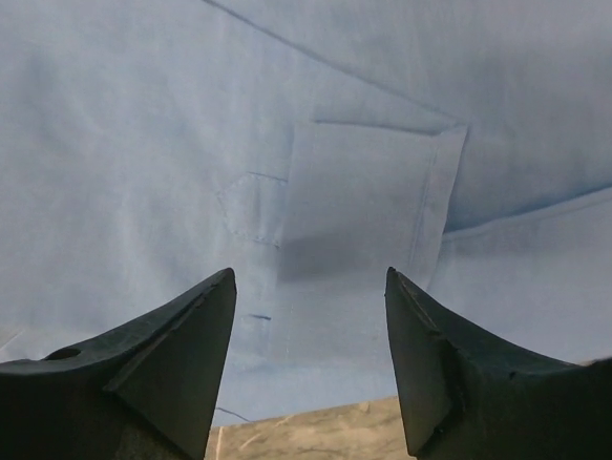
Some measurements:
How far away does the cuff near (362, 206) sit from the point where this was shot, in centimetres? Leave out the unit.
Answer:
19.2
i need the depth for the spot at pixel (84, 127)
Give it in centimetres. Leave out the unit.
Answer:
19.1
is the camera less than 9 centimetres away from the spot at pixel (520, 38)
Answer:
no
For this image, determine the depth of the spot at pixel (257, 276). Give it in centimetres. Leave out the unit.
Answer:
20.6
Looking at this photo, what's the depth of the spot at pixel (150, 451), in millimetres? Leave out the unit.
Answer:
80
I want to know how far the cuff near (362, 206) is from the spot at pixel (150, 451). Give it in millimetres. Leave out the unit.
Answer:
136
